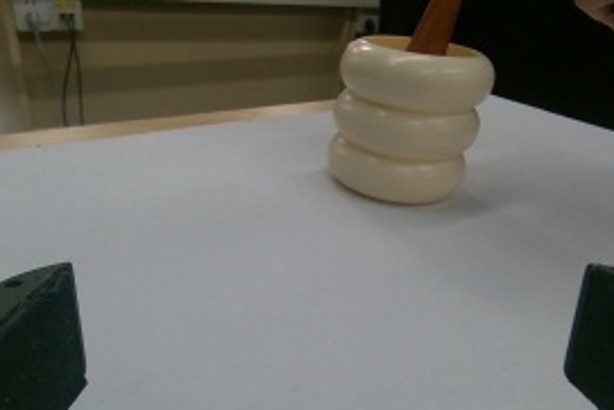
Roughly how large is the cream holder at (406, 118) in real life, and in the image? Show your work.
Actual size ~ 9.5 cm
Opposite edges: (396, 202), (420, 55)
Size in pixels = sqrt((420 - 396)**2 + (202 - 55)**2) = 149 px
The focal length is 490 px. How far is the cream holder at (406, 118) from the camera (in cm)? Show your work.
Distance from the camera = focal length * actual size / size in pixels = 490 * 9.5 / 149 = 31.2 cm
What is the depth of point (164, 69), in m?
1.540
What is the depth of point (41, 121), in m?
1.457
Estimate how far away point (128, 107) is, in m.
1.549
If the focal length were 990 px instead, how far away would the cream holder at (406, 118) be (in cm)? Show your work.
Distance from the camera = focal length * actual size / size in pixels = 990 * 9.5 / 149 = 63.1 cm
